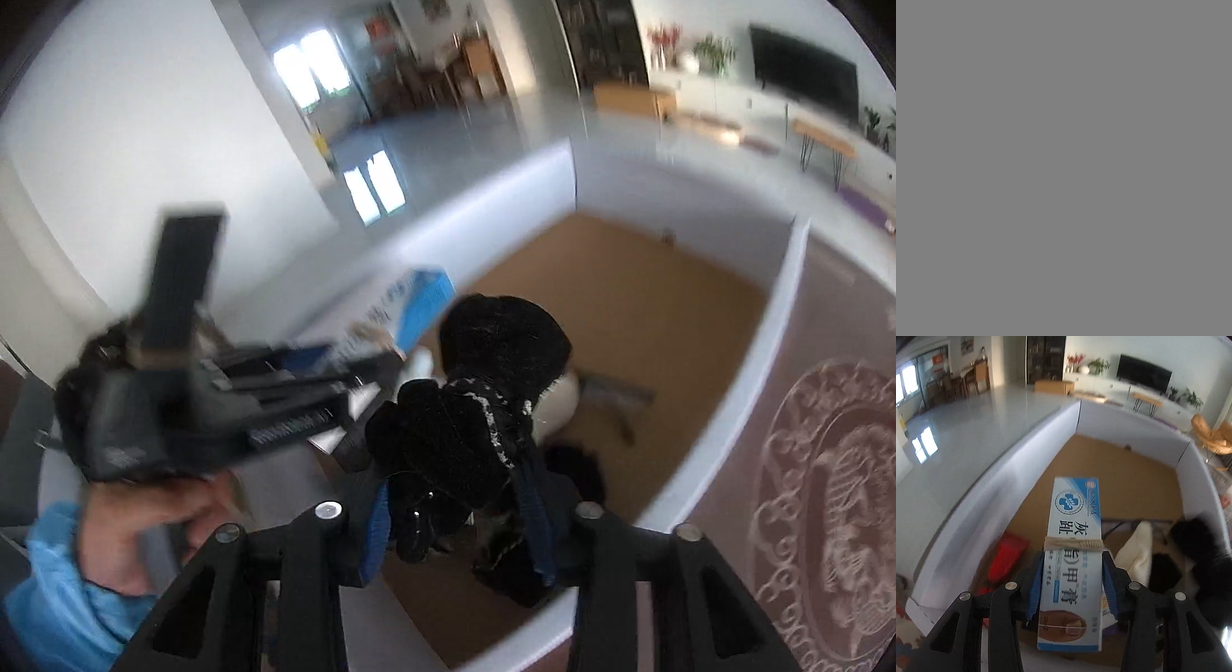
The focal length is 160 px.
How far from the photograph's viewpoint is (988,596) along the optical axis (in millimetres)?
70

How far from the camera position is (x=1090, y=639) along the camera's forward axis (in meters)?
0.072

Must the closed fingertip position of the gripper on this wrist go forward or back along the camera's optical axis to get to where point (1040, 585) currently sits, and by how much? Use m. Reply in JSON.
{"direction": "back", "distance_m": 0.037}

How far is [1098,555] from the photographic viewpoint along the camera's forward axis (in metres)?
0.101

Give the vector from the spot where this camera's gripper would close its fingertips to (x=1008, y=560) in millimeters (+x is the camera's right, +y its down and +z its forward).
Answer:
(-73, 22, 48)

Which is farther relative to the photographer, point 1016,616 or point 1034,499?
point 1034,499

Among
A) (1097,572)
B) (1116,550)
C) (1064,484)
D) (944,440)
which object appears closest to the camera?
(1097,572)

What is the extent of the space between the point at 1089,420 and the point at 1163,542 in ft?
1.073

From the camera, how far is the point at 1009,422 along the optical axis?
1662mm

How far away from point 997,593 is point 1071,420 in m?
0.369

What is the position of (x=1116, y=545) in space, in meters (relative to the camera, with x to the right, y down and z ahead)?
(0.077, 0.061, 0.222)

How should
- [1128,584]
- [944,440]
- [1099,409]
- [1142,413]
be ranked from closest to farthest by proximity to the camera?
[1128,584], [1099,409], [944,440], [1142,413]

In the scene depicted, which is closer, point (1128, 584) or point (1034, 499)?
point (1128, 584)

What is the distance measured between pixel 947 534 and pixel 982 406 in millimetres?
2938

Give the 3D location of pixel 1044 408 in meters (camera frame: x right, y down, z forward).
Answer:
(-0.281, -1.317, 1.921)

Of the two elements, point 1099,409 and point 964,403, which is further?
point 964,403

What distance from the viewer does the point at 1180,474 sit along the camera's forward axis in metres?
0.312

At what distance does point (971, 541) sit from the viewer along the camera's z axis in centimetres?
14.9

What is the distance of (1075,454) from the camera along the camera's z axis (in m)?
0.342

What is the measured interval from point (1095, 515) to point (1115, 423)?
1.070 ft

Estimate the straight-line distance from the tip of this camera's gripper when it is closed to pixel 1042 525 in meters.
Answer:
0.115

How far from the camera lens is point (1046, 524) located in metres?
0.237

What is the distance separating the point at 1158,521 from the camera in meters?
0.250

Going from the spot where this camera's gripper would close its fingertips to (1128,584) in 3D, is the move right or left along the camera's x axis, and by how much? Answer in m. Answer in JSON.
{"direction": "right", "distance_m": 0.028}

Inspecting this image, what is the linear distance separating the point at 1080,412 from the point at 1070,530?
357 mm

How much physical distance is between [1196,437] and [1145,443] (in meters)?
2.093

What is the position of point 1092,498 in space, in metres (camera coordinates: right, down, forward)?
(0.022, -0.004, 0.125)
